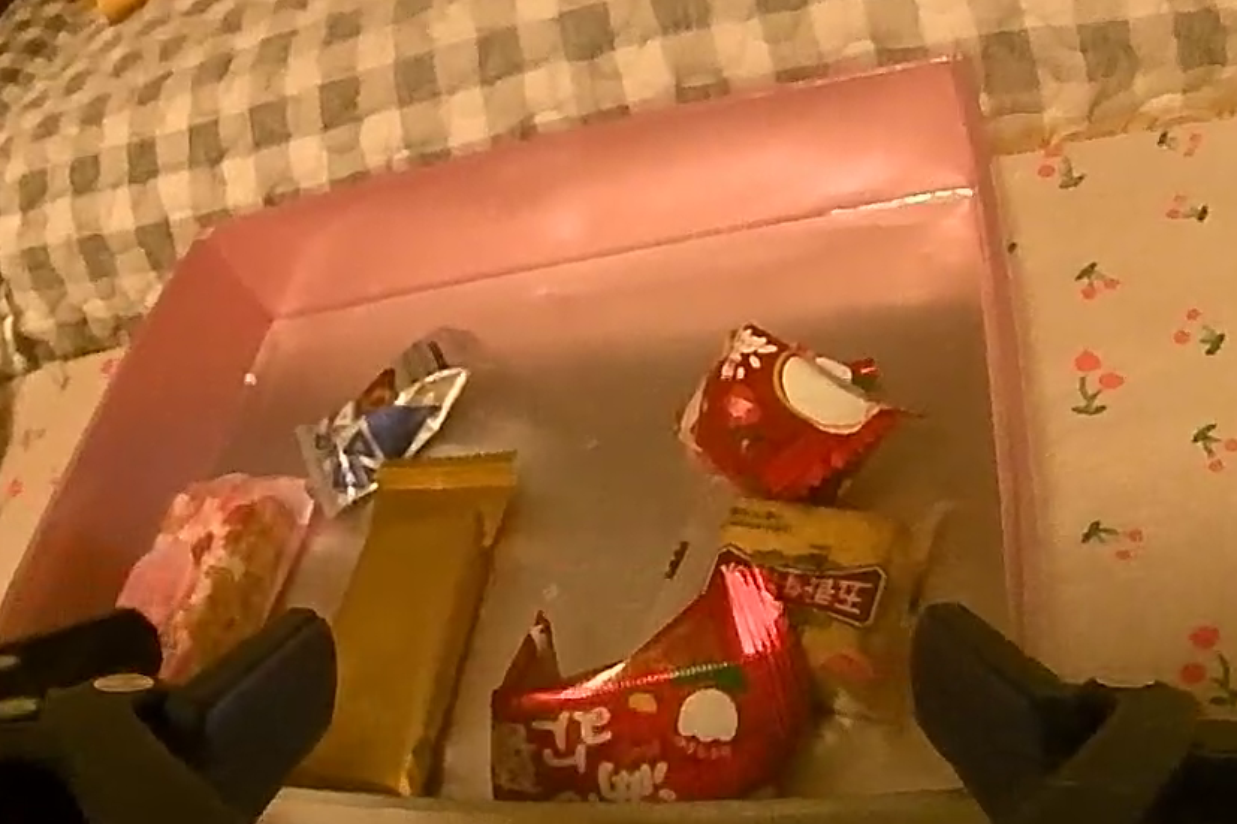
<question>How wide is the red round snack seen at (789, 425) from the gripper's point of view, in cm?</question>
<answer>Looks like 3.8 centimeters.</answer>
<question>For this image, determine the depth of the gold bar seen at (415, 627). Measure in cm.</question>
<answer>Close to 25.3 centimeters.</answer>
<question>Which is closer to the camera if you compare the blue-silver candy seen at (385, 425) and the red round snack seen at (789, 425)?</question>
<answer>I'd say the red round snack.</answer>
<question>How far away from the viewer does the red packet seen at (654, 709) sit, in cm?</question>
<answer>About 19.1 centimeters from the camera.</answer>
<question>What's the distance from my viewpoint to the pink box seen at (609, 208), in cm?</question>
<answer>I'd say 33.5 centimeters.</answer>
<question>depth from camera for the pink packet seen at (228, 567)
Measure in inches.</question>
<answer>10.8 inches.</answer>
